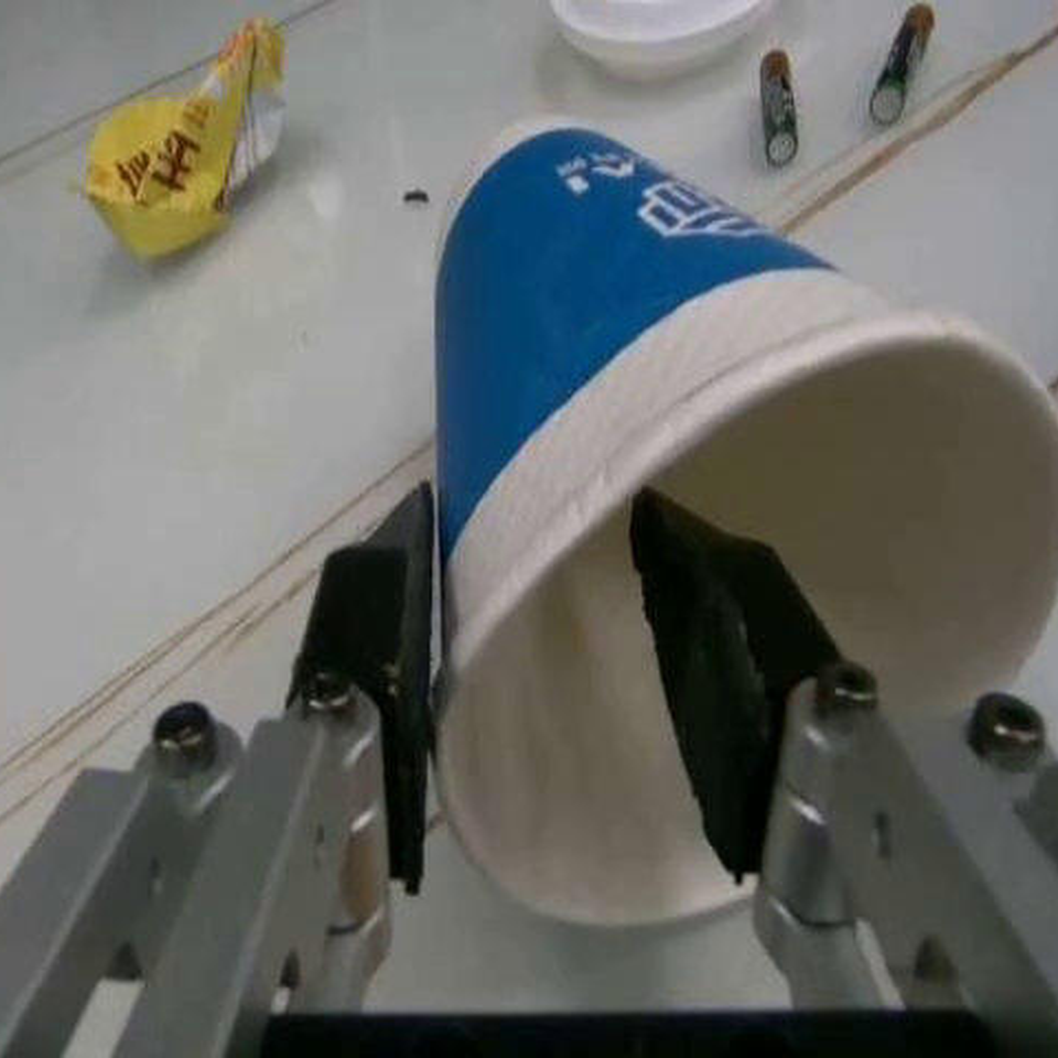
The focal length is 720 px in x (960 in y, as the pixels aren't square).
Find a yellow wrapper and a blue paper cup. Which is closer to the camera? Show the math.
Yellow wrapper: at (168, 159), depth ~ 29.1 cm
Blue paper cup: at (633, 340), depth ~ 10.2 cm
Comparison: 10.2 < 29.1
Answer: blue paper cup
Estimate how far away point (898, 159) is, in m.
0.22
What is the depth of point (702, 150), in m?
0.25
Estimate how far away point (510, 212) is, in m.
0.14
